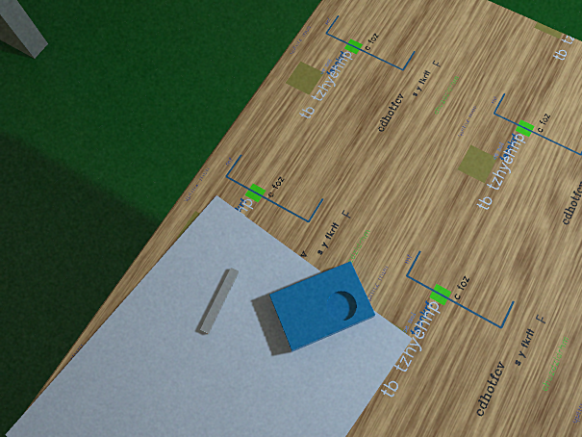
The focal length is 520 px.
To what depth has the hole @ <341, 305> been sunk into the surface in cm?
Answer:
About 0.5 cm
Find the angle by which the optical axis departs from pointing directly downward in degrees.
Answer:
About 20°
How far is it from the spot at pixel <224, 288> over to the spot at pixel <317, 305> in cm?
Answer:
About 9.4 cm
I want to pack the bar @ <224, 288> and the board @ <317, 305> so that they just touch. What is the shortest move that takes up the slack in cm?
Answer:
About 3.9 cm
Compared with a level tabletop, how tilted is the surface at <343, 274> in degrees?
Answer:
About 0°
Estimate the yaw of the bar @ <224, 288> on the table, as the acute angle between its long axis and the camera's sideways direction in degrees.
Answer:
About 66°
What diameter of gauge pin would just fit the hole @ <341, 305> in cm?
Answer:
About 2.9 cm
